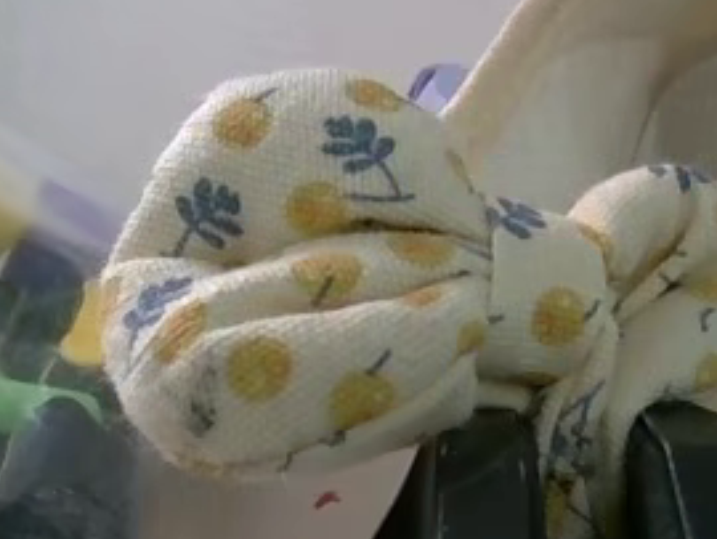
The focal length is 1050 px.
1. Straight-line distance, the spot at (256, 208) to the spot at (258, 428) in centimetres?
1.8
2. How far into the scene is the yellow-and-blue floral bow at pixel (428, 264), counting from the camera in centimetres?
8.2
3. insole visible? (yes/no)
No
